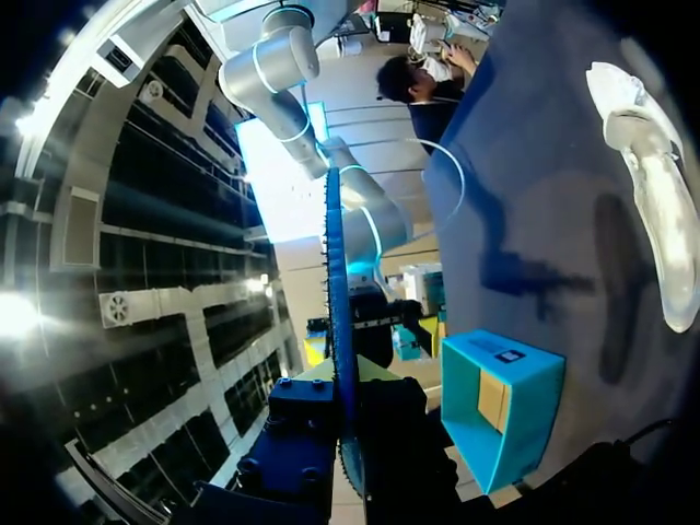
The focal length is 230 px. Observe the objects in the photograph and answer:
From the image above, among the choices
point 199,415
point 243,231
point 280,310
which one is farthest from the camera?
point 280,310

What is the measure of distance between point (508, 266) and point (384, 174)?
1.838m

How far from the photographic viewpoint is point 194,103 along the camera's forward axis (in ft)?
11.760

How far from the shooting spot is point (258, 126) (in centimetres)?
130.3

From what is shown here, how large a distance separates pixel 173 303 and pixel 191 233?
1503 millimetres

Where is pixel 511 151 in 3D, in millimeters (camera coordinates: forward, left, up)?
(348, -341, 243)

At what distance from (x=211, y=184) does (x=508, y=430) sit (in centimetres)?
600.2

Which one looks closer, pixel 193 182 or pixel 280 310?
pixel 193 182

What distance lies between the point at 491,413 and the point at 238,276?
5922mm

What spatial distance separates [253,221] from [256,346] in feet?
11.430

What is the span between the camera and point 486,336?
52.3cm

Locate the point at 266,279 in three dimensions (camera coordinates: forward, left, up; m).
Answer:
(6.611, 2.422, -0.340)

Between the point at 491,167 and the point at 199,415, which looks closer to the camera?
the point at 491,167

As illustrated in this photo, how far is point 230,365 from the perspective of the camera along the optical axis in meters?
4.602

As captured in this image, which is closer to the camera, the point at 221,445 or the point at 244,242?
the point at 221,445

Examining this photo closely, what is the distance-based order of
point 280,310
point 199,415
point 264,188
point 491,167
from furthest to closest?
1. point 280,310
2. point 199,415
3. point 264,188
4. point 491,167

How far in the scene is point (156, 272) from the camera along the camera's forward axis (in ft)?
10.231

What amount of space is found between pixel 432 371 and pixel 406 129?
2.629 metres

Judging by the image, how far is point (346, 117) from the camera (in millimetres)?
2069

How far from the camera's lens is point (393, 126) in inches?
74.86

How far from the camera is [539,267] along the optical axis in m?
0.335

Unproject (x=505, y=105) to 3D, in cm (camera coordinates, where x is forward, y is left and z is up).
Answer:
(30.2, -32.6, 33.5)

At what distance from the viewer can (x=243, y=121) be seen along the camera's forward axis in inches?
49.41
